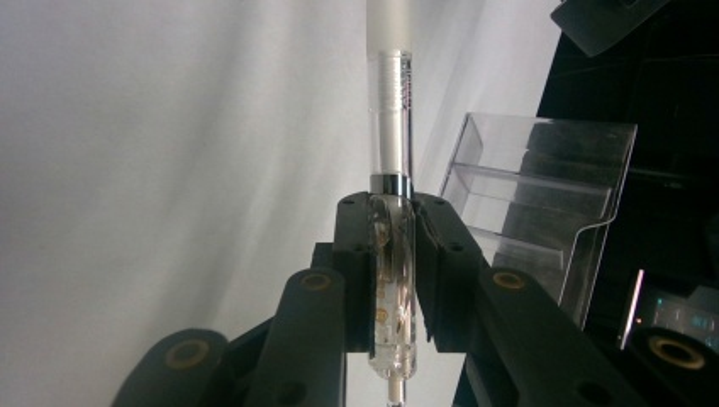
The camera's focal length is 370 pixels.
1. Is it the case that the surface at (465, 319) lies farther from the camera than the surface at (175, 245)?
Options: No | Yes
No
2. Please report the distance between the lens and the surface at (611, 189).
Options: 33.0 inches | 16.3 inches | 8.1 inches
8.1 inches
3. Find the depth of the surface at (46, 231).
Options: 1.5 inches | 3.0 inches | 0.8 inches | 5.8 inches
3.0 inches
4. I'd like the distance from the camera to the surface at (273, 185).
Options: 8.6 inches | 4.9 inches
4.9 inches
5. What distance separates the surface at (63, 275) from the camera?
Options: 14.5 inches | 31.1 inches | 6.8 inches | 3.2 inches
3.2 inches
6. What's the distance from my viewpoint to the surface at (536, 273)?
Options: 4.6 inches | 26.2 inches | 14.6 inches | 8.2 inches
8.2 inches
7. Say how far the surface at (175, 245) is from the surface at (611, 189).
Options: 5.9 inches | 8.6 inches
8.6 inches
